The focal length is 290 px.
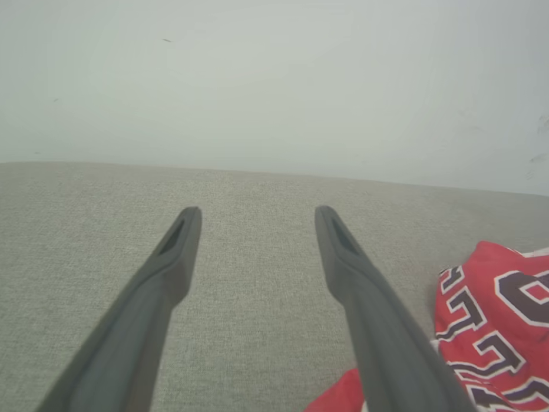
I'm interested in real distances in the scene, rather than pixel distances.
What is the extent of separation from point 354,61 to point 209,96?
0.915ft

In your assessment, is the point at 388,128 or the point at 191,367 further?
the point at 388,128

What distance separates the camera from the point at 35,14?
42.8 centimetres

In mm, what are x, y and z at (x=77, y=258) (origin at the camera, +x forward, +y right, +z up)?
(246, -172, -46)

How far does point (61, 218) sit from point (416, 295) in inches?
13.96

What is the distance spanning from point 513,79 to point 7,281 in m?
0.855

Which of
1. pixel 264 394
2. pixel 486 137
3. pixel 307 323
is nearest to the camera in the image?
pixel 264 394

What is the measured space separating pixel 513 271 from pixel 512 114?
58.9 centimetres

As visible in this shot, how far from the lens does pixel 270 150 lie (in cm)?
59.9

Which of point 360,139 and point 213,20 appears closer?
point 213,20

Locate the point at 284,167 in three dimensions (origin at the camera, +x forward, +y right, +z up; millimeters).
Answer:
(623, 21, 83)

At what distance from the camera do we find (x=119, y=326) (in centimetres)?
6.1

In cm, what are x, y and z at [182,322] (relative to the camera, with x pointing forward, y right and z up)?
(21.0, -6.7, -8.5)

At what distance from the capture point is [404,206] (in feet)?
1.326

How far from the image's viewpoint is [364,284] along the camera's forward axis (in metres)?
0.073

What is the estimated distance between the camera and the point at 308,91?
21.40 inches

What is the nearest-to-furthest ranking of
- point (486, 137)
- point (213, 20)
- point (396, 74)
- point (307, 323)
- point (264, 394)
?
point (264, 394), point (307, 323), point (213, 20), point (396, 74), point (486, 137)

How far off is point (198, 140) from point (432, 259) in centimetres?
45.4

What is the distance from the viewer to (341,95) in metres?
0.556

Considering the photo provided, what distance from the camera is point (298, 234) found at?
313mm

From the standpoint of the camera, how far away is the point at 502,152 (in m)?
0.666

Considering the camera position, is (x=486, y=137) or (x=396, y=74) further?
(x=486, y=137)

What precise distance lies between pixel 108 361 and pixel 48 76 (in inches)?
24.36
